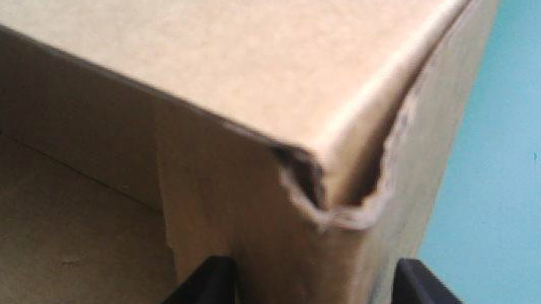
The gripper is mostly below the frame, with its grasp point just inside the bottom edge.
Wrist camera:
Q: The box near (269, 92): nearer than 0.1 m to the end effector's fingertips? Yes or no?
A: Yes
